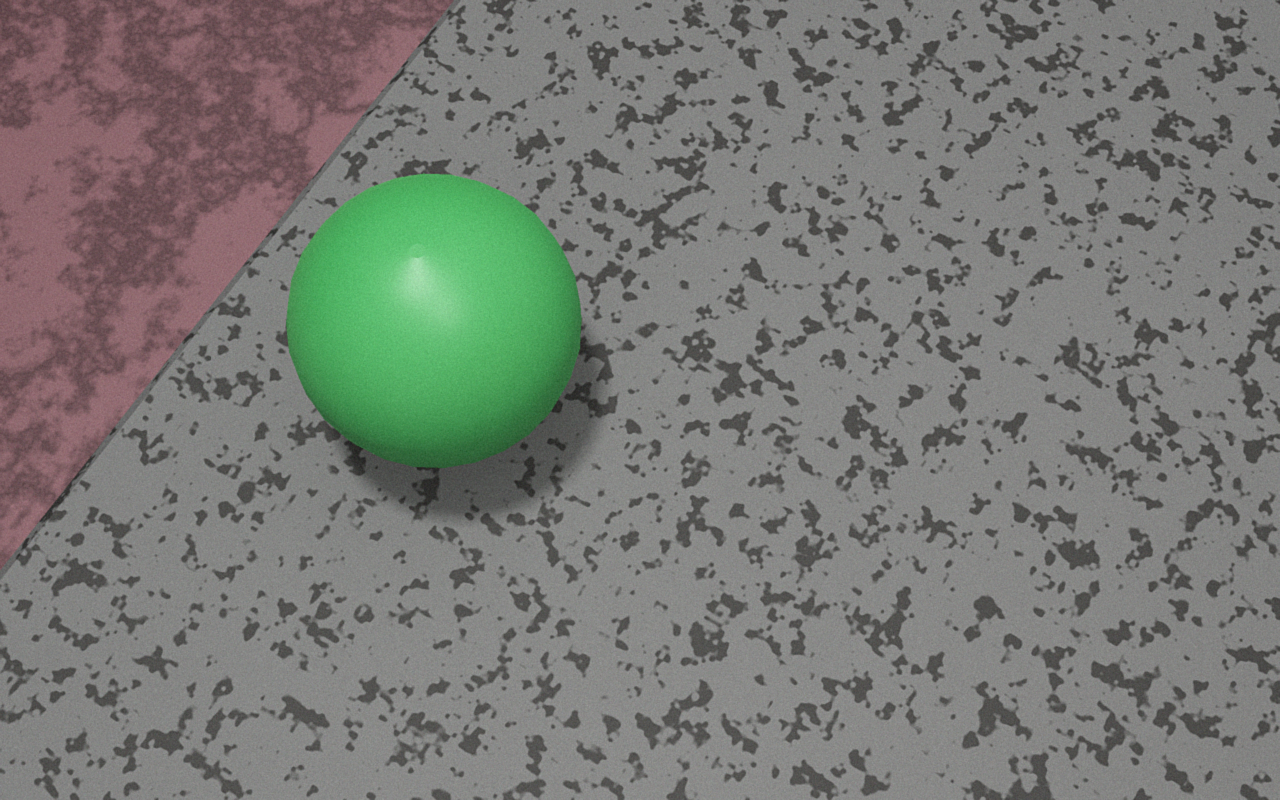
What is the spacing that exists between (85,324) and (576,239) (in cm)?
112.0

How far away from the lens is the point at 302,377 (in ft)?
0.732

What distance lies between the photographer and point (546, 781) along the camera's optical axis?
0.225 m

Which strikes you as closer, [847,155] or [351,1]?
[847,155]

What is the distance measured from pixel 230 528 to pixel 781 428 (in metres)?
0.080

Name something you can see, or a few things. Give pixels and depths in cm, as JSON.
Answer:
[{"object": "ball", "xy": [433, 320], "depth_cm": 21.1}]

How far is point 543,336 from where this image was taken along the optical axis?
21.8 centimetres

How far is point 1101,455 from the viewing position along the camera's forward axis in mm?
244

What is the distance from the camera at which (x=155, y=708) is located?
230mm

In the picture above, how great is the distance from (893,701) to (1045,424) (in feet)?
0.156

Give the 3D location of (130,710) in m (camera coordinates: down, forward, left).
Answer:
(0.042, 0.229, 0.069)

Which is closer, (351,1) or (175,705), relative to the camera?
(175,705)

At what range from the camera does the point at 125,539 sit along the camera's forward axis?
23.9 cm

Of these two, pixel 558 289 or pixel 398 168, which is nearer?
pixel 558 289

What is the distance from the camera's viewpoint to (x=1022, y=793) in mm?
225

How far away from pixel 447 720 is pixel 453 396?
46 mm

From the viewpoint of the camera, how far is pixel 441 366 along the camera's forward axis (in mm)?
212

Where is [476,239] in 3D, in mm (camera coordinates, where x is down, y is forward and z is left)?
(-20, 215, 21)
